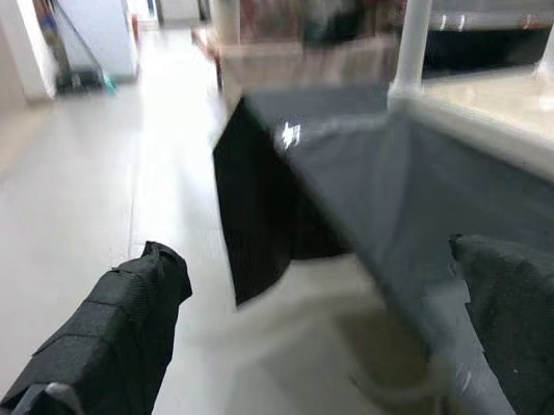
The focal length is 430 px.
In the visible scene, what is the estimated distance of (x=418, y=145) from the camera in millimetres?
544

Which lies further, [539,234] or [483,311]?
[539,234]

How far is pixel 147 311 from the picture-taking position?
8.2cm

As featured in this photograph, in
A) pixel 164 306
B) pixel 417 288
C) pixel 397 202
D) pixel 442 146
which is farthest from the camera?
pixel 442 146

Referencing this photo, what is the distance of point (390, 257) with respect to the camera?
1.134 ft

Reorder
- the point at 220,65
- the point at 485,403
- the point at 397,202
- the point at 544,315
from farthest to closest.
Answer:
1. the point at 220,65
2. the point at 397,202
3. the point at 485,403
4. the point at 544,315

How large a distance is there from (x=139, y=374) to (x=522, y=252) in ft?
0.253

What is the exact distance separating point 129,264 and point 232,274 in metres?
0.871

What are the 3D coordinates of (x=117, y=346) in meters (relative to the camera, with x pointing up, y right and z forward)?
(-0.023, -0.026, 0.070)

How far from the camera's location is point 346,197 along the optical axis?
43.3 cm

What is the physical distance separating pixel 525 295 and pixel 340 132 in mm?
532

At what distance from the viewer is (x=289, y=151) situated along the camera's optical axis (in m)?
0.546

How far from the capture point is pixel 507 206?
0.409 meters

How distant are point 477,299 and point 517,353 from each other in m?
0.016

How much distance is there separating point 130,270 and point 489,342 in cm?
7.5

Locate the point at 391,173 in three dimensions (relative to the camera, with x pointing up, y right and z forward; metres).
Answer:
(0.038, 0.131, 0.476)

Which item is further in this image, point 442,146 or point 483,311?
point 442,146

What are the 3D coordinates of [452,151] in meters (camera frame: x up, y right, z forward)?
(0.069, 0.222, 0.523)

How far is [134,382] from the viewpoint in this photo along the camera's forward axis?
76 mm

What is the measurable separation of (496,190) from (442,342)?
23.9cm

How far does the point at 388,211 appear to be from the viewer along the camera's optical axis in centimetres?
40.7

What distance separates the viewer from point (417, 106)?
0.647 meters

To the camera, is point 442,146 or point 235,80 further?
point 235,80
